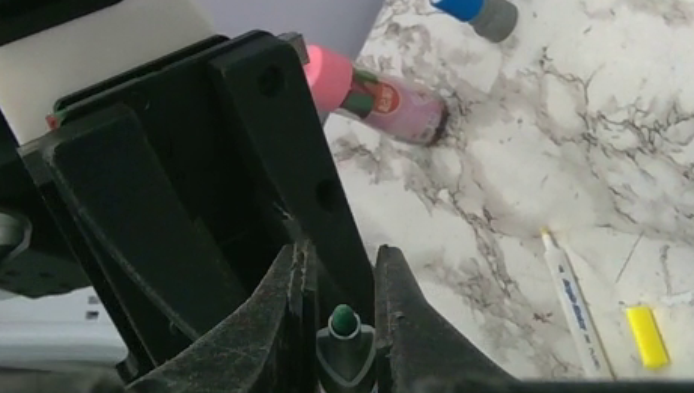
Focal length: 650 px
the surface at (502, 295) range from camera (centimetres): 42.7
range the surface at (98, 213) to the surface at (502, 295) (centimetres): 32.5
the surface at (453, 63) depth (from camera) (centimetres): 53.3
